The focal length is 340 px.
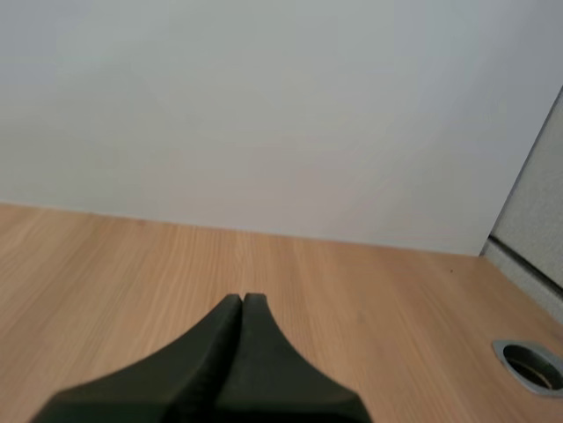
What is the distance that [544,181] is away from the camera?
18.76 inches

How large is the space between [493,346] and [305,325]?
0.702 ft

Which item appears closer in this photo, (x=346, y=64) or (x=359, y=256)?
(x=346, y=64)

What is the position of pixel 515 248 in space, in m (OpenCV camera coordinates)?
(0.353, 0.052, 0.515)

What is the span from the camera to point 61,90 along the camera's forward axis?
0.393m

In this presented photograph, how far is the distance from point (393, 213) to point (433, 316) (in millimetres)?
167

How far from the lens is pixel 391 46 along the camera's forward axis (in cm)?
40.8

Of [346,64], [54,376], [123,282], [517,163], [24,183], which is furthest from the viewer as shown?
[517,163]

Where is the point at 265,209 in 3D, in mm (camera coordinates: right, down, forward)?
(-26, -8, 488)

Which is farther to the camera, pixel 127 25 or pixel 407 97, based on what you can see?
pixel 407 97

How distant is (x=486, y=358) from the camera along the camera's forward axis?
358mm

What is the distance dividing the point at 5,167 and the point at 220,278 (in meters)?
0.312

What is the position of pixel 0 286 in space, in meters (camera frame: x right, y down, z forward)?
(-0.267, 0.068, 0.318)

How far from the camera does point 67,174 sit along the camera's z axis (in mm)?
440

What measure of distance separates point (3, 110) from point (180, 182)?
0.216 meters

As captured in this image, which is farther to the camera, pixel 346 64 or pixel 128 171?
pixel 128 171

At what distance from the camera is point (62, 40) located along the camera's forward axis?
0.370m

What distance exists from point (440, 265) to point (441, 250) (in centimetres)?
4.7

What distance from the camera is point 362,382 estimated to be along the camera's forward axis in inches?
11.79

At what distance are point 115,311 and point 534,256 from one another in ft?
1.786

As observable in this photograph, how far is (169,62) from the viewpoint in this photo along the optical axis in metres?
0.390

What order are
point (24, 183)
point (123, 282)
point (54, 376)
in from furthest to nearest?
point (24, 183)
point (123, 282)
point (54, 376)

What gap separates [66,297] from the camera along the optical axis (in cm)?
32.1
